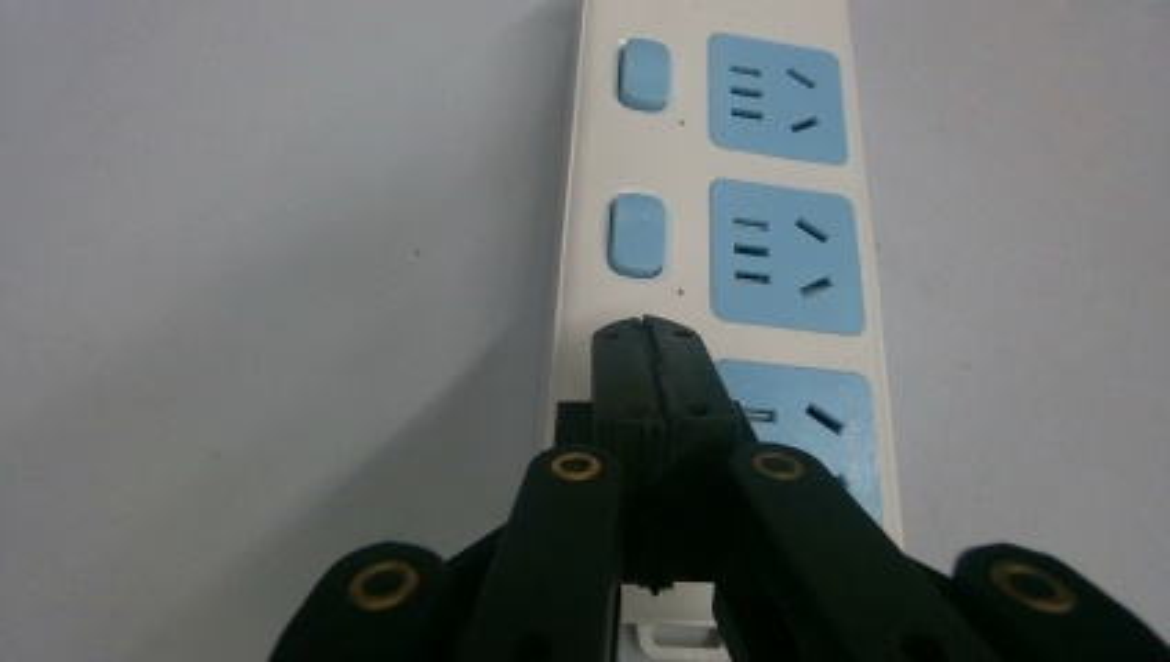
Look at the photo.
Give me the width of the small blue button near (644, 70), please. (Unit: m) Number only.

0.012

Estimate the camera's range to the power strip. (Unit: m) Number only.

0.133

